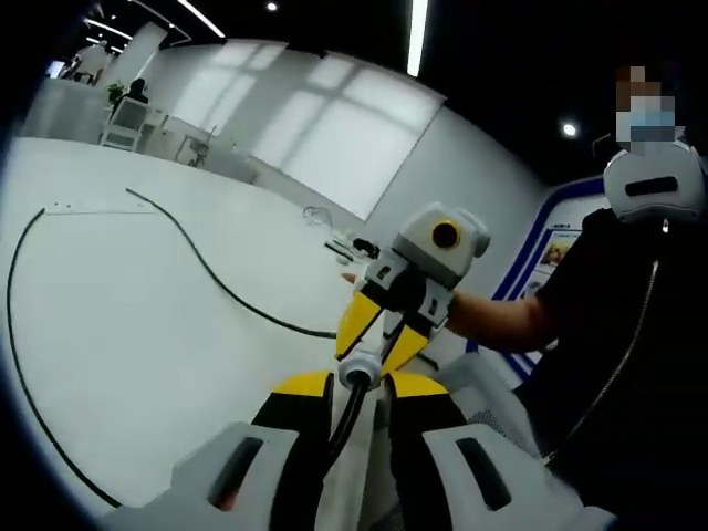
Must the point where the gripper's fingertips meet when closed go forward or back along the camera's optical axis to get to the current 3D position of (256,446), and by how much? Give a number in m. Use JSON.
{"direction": "back", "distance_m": 0.067}

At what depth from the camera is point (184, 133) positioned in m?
2.128

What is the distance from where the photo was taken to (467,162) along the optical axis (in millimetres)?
2151

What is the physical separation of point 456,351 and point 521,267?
3.872 feet

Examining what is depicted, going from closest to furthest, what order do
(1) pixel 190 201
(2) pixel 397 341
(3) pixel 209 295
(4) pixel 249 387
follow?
(2) pixel 397 341 < (4) pixel 249 387 < (3) pixel 209 295 < (1) pixel 190 201

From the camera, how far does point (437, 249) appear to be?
0.693 feet

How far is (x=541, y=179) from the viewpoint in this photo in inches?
79.58

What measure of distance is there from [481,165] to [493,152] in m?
0.259

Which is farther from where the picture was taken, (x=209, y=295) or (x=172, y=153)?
(x=172, y=153)

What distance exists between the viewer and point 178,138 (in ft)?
6.770

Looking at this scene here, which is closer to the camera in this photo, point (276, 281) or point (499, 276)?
point (276, 281)

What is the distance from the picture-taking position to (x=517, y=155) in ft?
6.667

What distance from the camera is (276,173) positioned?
240.5 cm

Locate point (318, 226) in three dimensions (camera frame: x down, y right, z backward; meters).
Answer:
(-0.274, -0.262, -1.508)

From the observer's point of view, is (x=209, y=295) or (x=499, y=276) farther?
(x=499, y=276)

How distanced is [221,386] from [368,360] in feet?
0.575

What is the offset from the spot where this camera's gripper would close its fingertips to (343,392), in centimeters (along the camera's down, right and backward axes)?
(11.5, -2.3, -17.7)

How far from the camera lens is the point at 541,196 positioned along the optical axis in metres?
2.058

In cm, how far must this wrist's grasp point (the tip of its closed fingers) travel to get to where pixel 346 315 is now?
4.7

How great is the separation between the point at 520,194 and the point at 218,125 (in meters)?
3.955

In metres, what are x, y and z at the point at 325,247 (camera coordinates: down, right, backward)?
(-0.098, -0.151, -1.097)

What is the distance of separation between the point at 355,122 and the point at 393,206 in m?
1.060

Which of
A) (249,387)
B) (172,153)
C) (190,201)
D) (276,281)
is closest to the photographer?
(249,387)

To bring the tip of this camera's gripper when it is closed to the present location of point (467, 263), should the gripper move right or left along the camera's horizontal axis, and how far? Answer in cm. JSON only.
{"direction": "right", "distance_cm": 10.3}

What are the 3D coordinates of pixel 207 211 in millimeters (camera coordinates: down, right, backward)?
(-164, -441, -569)

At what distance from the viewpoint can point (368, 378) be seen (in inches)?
4.34

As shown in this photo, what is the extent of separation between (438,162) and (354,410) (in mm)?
2566
